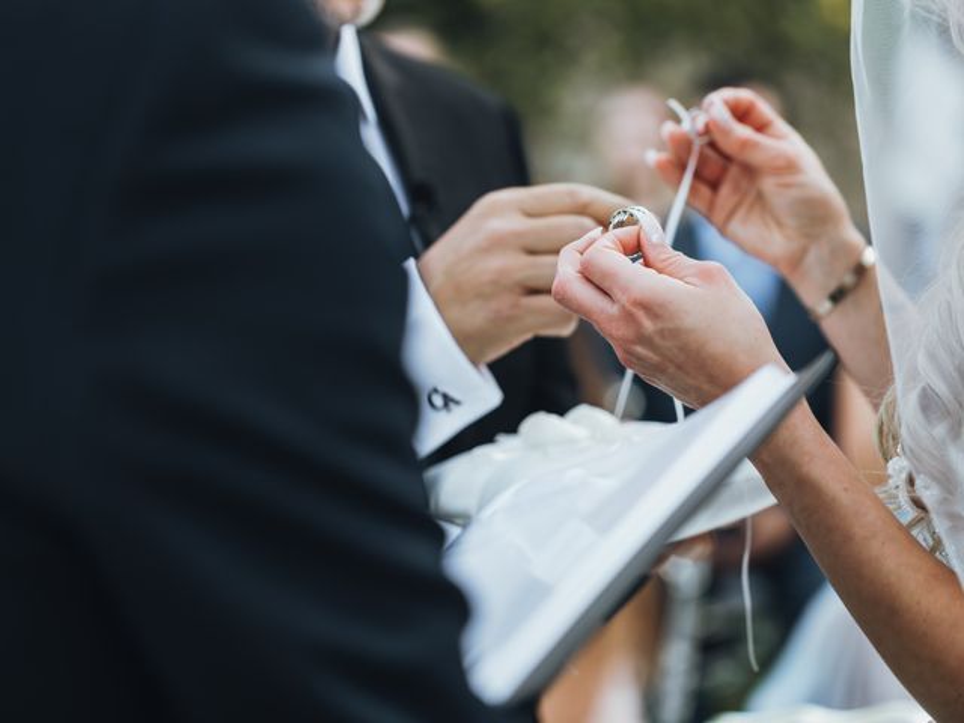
Taking 40 inches as the threshold, is the spot at pixel (151,440) beyond it from the camera?
=> nope
How far away from the viewer does the gold bracelet sit? Reply in plain English.
=> The gold bracelet sits about 49 inches away.
How far off is the white shirt cuff from whoever took this picture? Reply in plain English.
=> The white shirt cuff sits about 45 inches away.
Report the depth value at the spot at pixel (524,274). Reply in plain English.
=> 47 inches or so.
How far back from the lens is the spot at pixel (556,223)? Reply in plain English.
=> 47 inches or so.
